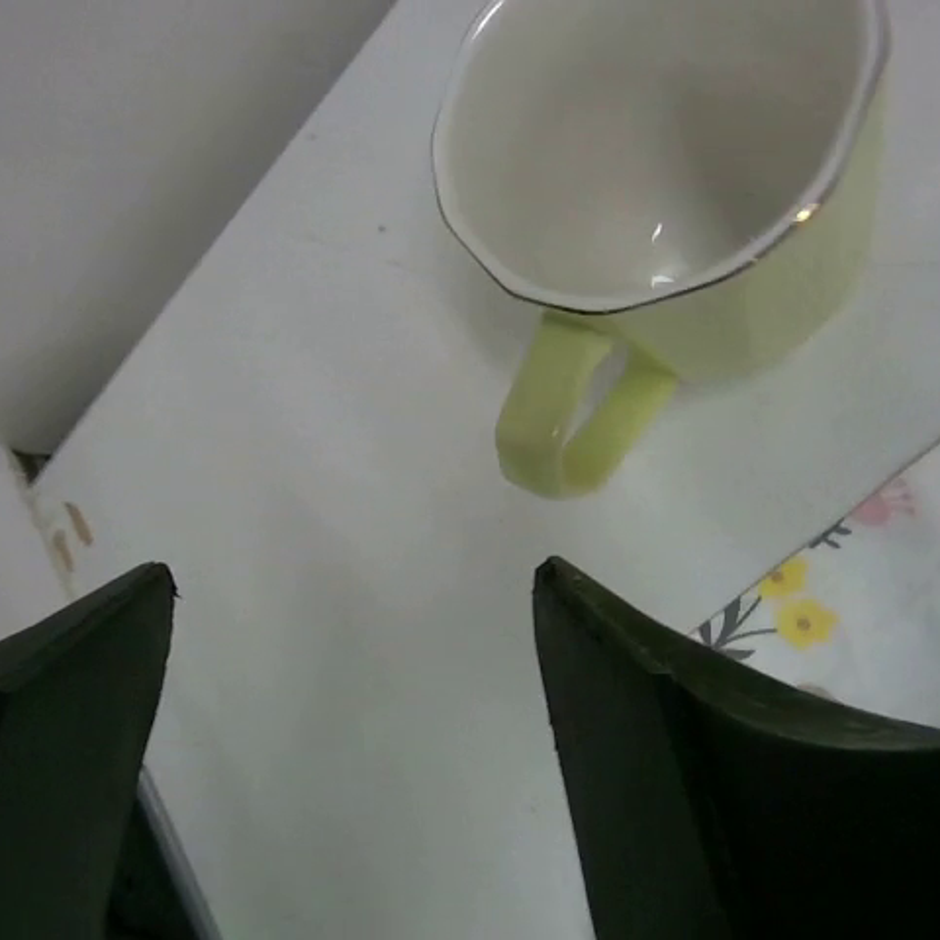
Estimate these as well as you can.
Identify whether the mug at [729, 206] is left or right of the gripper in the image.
Right.
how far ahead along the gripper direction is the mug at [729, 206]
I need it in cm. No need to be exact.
Approx. 13 centimeters.
